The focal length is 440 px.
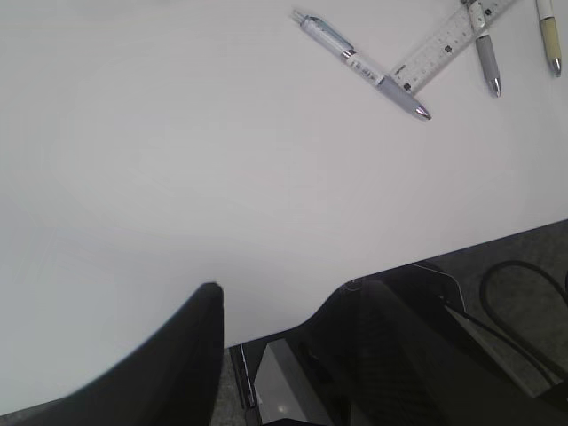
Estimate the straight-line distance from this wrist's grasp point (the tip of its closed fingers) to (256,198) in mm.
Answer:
244

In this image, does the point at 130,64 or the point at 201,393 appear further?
the point at 130,64

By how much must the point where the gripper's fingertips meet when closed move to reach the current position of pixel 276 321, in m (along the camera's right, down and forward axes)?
(-0.009, 0.069, 0.238)

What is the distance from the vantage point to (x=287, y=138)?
368mm

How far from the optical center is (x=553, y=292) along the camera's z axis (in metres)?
1.35

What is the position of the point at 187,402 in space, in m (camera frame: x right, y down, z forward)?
(-0.018, 0.038, 0.083)

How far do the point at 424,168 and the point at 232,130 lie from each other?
172 millimetres

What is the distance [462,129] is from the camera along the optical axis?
395mm

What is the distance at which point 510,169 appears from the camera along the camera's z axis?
400mm

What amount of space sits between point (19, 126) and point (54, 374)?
188 mm

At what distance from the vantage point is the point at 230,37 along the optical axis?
36.5 centimetres

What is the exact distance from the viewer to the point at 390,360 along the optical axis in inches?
3.64

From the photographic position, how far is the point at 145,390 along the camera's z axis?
0.231 ft

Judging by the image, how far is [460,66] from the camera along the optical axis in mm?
398

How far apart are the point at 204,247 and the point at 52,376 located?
14.5 centimetres

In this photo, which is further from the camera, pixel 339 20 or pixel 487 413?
pixel 339 20

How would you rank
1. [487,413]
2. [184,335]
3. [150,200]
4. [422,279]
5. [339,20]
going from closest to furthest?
1. [487,413]
2. [184,335]
3. [150,200]
4. [339,20]
5. [422,279]

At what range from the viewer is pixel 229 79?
362 millimetres

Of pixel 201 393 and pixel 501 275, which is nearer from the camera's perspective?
pixel 201 393

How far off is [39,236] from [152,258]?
83 millimetres

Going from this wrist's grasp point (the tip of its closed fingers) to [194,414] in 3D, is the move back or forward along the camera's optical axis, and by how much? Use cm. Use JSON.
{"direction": "back", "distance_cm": 3.0}

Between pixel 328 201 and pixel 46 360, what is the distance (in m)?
0.25

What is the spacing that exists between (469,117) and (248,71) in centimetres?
20.2

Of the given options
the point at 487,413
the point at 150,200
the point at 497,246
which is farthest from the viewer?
the point at 497,246

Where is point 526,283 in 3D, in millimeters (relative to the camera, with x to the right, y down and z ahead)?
(731, 255, 1331)

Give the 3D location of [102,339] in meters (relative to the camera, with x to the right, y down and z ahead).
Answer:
(-0.139, 0.107, 0.335)

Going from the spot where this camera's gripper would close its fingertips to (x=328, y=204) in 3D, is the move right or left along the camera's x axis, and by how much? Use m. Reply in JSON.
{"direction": "right", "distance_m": 0.035}
